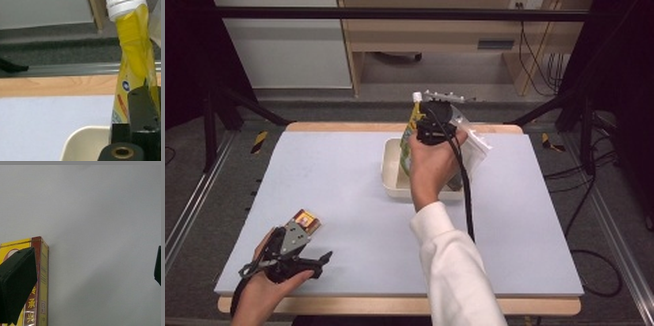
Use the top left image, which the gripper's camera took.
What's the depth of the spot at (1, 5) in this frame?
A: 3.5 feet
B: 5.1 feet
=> B
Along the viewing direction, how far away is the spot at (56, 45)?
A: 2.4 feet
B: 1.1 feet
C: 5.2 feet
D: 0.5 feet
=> C
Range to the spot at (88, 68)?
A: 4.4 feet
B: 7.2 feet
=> A
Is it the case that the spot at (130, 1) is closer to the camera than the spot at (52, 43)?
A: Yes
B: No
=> A
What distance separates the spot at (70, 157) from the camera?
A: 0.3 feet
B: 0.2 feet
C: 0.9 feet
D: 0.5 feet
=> C
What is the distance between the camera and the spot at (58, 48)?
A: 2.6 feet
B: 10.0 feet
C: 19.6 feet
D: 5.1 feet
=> D
